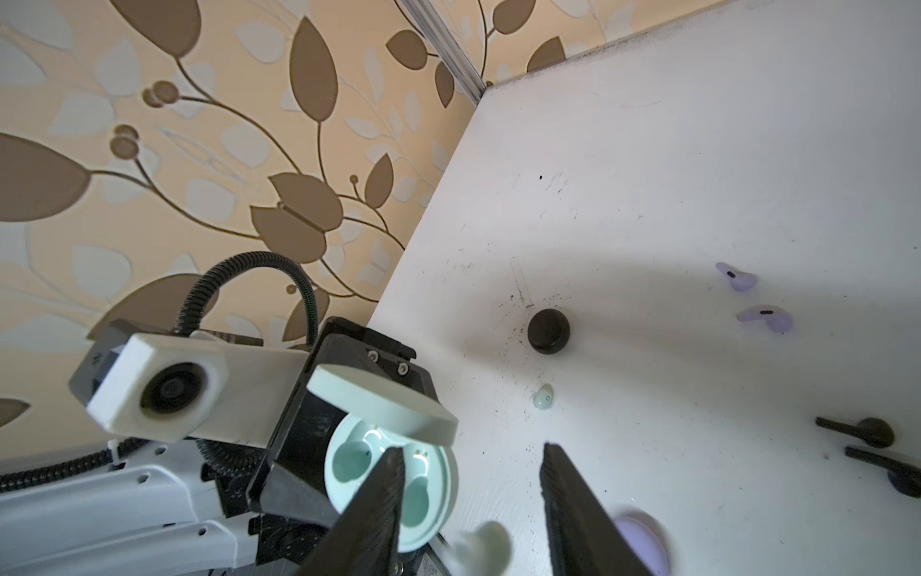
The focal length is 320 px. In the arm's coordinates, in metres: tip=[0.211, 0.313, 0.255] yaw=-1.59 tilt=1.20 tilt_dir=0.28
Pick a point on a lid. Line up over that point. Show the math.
Lid: at (385, 402)
Going straight down, the gripper lands at: (658, 505)
Offset right in the image ~ -0.019 m
Offset up in the image ~ 0.016 m
Image right, in the arm's axes = (cos(yaw), sin(yaw)) = (cos(-1.59), sin(-1.59)) = (-0.019, -1.000)
Image up, in the arm's axes = (-sin(yaw), cos(yaw)) = (1.000, -0.019)
Move = offset right * image right + offset up * image up = -0.019 * (-0.019, -1.000) + 0.016 * (1.000, -0.019) = (0.016, 0.019) m
Goal = tip + move = (0.211, 0.313) + (0.016, 0.019) = (0.227, 0.332) m
Length of the move = sqrt(0.016**2 + 0.019**2) = 0.025 m
Lined up to begin with (within 0.02 m)? 0.025 >= 0.02, so no
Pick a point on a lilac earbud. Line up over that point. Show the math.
Lilac earbud: at (775, 317)
Going straight down, the gripper lands at: (658, 505)
Offset right in the image ~ 0.122 m
Offset up in the image ~ 0.110 m
Image right, in the arm's axes = (cos(yaw), sin(yaw)) = (cos(-1.59), sin(-1.59)) = (-0.019, -1.000)
Image up, in the arm's axes = (-sin(yaw), cos(yaw)) = (1.000, -0.019)
Move = offset right * image right + offset up * image up = 0.122 * (-0.019, -1.000) + 0.110 * (1.000, -0.019) = (0.108, -0.124) m
Goal = tip + move = (0.211, 0.313) + (0.108, -0.124) = (0.319, 0.189) m
Length of the move = sqrt(0.108**2 + (-0.124)**2) = 0.164 m
Lined up to begin with (within 0.02 m)? 0.164 >= 0.02, so no
